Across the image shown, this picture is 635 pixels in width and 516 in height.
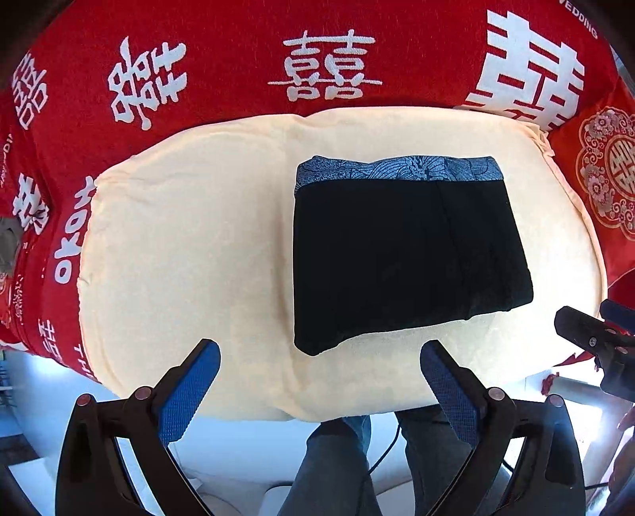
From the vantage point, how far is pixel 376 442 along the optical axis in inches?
29.12

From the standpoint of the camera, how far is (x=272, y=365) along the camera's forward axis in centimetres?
30.0

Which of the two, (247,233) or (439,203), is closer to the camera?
(439,203)

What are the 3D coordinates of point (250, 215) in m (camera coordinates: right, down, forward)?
(-0.102, -0.081, 0.347)

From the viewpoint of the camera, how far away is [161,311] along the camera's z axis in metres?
0.308

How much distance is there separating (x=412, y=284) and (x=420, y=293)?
11 mm

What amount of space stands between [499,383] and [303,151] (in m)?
0.497

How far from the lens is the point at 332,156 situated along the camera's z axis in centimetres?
36.2

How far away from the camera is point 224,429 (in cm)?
76.2

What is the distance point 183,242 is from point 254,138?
220 millimetres

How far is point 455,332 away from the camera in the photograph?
273 mm

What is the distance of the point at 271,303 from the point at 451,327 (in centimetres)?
23.5

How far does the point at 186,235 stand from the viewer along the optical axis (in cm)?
33.6

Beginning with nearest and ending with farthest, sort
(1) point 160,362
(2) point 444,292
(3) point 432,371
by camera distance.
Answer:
(3) point 432,371, (2) point 444,292, (1) point 160,362

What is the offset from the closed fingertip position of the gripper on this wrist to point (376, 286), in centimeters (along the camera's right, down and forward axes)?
(5.4, -2.0, 9.7)

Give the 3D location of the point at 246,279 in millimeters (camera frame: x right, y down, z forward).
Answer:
(-97, 11, 320)

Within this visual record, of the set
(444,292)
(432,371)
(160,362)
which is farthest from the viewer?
(160,362)

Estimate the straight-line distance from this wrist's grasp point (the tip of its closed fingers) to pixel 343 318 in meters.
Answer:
0.099

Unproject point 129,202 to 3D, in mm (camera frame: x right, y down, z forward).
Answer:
(-369, -133, 359)

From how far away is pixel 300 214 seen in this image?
25.3 centimetres

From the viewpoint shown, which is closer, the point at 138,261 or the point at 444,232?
the point at 444,232

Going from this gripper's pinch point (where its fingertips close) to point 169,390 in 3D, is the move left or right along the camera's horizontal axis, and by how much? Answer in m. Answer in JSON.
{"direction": "left", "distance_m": 0.056}

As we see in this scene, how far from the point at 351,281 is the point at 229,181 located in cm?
26.9

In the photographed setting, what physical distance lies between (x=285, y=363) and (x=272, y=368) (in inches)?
0.77

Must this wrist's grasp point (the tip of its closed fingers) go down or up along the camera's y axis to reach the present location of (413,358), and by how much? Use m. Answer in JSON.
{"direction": "down", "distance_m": 0.075}

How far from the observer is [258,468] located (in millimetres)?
725
